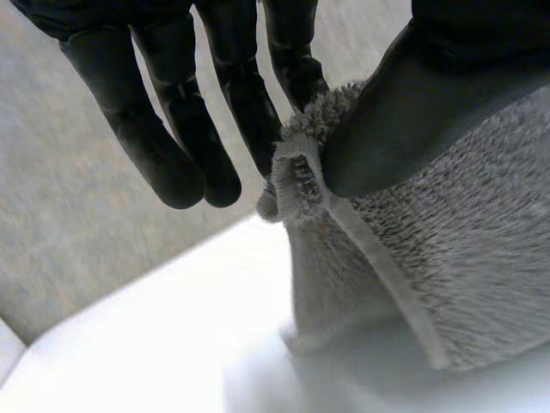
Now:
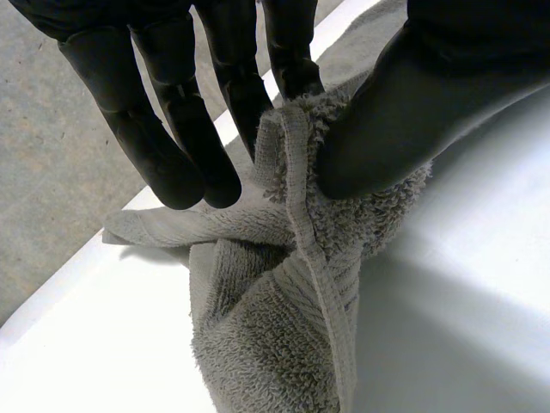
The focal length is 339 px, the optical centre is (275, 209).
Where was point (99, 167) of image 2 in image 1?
[168, 214]
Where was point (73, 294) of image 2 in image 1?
[107, 335]
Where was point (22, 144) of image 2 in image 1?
[110, 180]
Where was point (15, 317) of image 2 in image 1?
[51, 335]
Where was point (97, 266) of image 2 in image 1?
[137, 314]
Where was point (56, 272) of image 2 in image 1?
[99, 301]
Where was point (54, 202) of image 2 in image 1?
[119, 237]
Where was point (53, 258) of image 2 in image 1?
[101, 287]
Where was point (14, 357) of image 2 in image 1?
[36, 383]
